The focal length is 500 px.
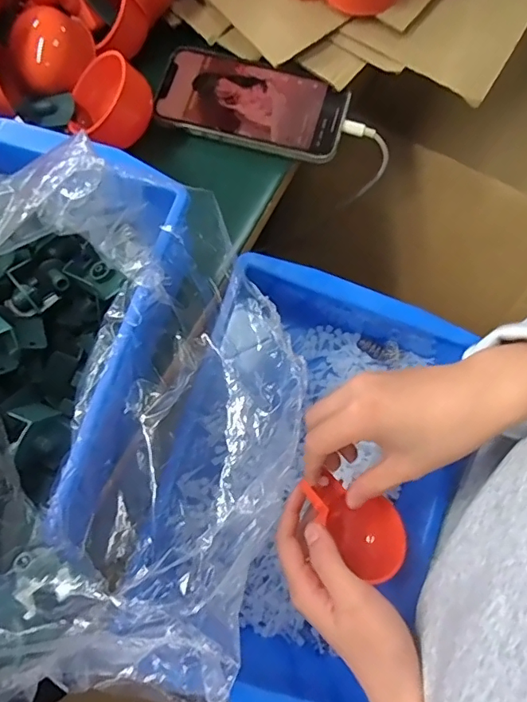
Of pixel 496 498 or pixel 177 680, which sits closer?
pixel 177 680

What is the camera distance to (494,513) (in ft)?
0.886

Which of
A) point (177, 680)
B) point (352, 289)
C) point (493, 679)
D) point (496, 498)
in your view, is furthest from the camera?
point (352, 289)

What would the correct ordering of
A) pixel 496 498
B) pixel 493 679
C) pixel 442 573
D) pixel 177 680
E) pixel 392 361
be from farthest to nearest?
1. pixel 392 361
2. pixel 442 573
3. pixel 496 498
4. pixel 493 679
5. pixel 177 680

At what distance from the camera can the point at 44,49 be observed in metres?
0.371

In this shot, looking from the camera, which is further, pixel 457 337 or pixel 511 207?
pixel 511 207

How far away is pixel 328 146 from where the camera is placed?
1.254ft

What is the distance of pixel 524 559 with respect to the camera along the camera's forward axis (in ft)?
0.790

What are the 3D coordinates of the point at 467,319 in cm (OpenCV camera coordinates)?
(21.6, -3.3, 53.1)

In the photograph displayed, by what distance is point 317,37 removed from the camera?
390mm

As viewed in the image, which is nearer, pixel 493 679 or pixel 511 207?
pixel 493 679

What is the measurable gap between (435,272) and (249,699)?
0.411 meters

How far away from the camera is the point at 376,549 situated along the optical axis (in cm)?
35.7

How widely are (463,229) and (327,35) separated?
22.0 cm

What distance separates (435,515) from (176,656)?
247 mm

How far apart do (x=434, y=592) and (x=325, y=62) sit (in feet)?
1.270

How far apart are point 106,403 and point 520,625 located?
0.739 ft

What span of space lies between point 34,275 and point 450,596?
0.305 m

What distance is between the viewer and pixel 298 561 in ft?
1.098

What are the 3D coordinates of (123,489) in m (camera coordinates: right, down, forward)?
(-0.073, 0.072, 0.262)

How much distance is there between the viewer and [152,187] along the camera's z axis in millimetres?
298

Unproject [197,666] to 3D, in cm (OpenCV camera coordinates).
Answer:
(-2.5, 11.8, 18.8)

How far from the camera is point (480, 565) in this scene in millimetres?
269
